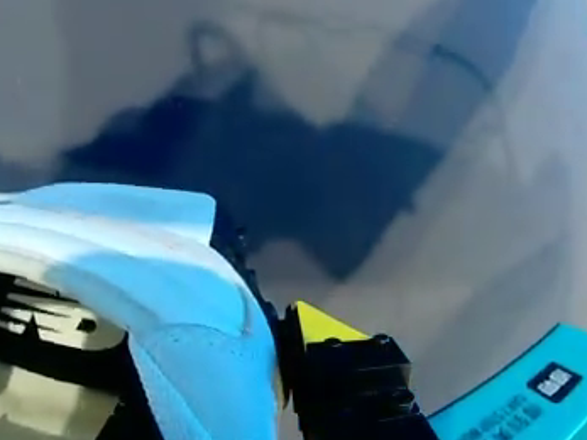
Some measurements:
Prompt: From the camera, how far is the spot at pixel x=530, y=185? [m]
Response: 0.324 m.

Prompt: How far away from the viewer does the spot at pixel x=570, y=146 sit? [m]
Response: 0.345 m.

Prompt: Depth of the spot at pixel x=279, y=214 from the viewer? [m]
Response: 0.249 m.

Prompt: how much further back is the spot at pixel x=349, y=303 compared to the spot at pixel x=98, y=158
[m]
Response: 0.068 m.

